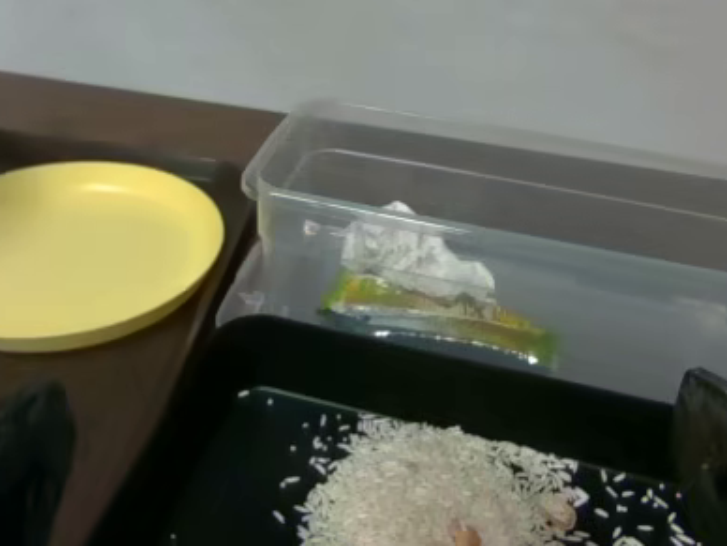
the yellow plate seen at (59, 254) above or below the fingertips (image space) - above
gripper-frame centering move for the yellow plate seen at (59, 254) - left 18.9 cm, then down 11.3 cm
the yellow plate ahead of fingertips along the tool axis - 25.7 cm
